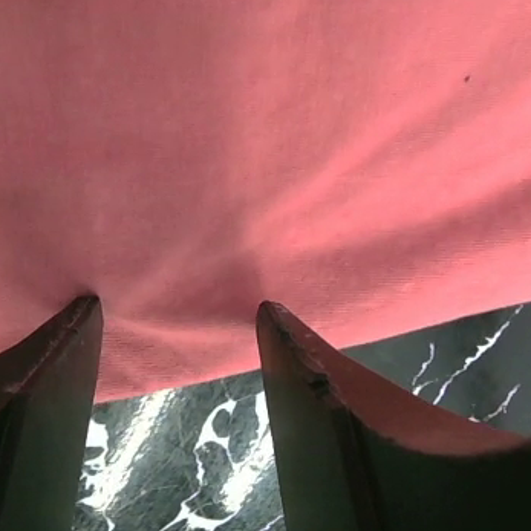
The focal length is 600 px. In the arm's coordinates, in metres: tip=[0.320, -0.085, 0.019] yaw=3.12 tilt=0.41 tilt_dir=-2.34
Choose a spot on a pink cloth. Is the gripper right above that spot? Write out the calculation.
Pink cloth: at (363, 97)
Going straight down, the gripper lands at: (170, 303)
Error right in the picture ≈ 0.045 m
Error up in the picture ≈ 0.051 m
Picture right, in the arm's axes = (cos(yaw), sin(yaw)) = (cos(3.12), sin(3.12)) = (-1.000, 0.022)
Picture up, in the arm's axes = (-sin(yaw), cos(yaw)) = (-0.022, -1.000)
Move = error right * picture right + error up * picture up = 0.045 * (-1.000, 0.022) + 0.051 * (-0.022, -1.000) = (-0.046, -0.050) m
Target = tip + move = (0.320, -0.085) + (-0.046, -0.050) = (0.274, -0.135) m
Length of the move = sqrt((-0.046)^2 + (-0.050)^2) = 0.068 m
Lined up (within 0.02 m)? 0.068 >= 0.02, so no
